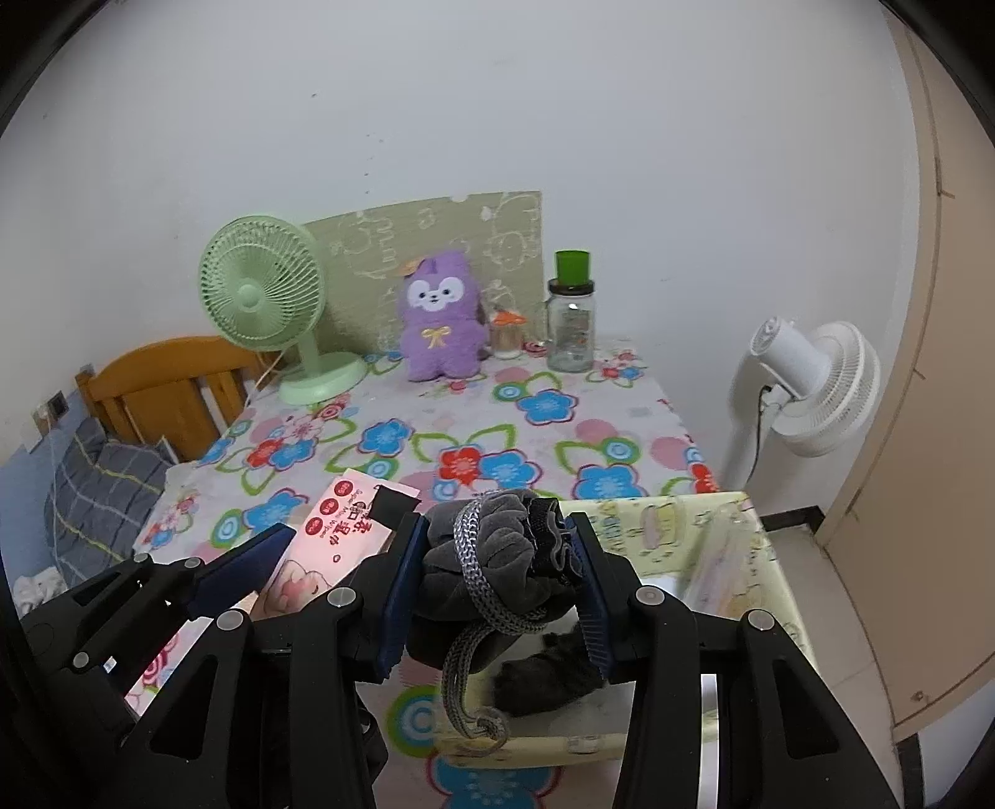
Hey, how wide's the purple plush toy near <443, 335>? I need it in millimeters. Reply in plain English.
From the image, the width of the purple plush toy near <443, 335> is estimated at 122 millimeters.
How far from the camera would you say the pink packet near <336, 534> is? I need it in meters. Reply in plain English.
The camera sees the pink packet near <336, 534> at a depth of 0.135 meters.
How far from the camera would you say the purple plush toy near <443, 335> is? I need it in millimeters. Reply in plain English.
The purple plush toy near <443, 335> sits 576 millimeters from the camera.
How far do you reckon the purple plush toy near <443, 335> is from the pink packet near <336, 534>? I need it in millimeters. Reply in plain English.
Measured in 3D, the distance from the purple plush toy near <443, 335> to the pink packet near <336, 534> is 477 millimeters.
